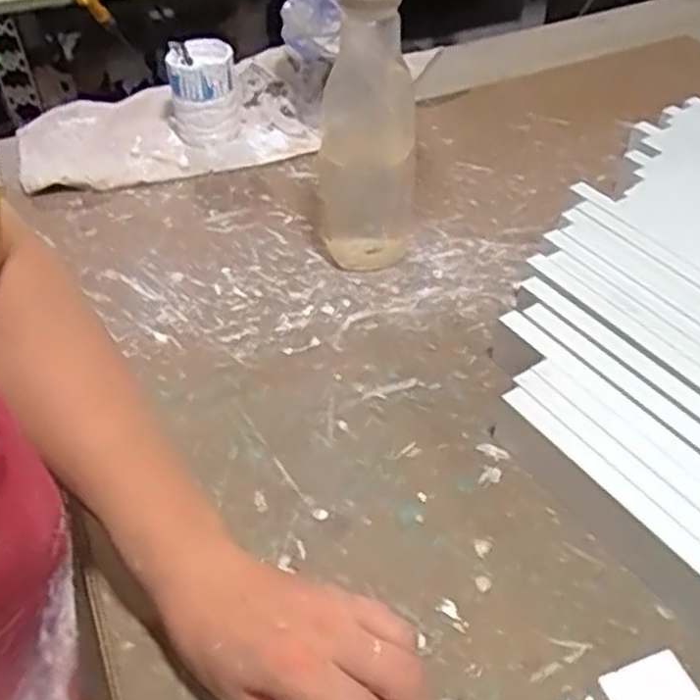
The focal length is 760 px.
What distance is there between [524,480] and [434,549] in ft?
0.25

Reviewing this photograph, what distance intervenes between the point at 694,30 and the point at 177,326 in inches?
33.61

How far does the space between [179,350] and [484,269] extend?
263 mm

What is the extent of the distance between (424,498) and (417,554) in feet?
0.13

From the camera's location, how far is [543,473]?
0.48 meters

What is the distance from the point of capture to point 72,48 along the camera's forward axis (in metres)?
1.90

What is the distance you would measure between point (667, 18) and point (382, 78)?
2.274 feet

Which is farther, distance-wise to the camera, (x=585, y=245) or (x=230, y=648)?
(x=585, y=245)

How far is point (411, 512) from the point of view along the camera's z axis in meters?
0.47

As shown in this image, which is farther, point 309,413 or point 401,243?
point 401,243

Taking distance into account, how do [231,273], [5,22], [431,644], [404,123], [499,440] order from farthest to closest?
[5,22] → [231,273] → [404,123] → [499,440] → [431,644]

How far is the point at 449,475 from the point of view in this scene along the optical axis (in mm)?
487

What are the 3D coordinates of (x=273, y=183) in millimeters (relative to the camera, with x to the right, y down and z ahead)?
(-78, -167, 759)

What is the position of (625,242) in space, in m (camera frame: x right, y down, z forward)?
(0.221, -0.086, 0.610)

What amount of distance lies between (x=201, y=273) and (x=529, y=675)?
0.41m

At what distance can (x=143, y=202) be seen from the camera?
0.73 m

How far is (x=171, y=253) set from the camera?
2.198ft

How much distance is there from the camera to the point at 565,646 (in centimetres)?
40.2

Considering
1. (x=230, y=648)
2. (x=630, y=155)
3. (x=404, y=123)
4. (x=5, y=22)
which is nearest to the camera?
(x=230, y=648)

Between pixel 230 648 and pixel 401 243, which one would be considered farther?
pixel 401 243

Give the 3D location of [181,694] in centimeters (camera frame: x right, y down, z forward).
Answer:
(-8.5, 17.4, 38.5)

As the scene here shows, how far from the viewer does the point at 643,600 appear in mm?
422

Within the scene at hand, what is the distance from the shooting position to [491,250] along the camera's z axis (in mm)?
667
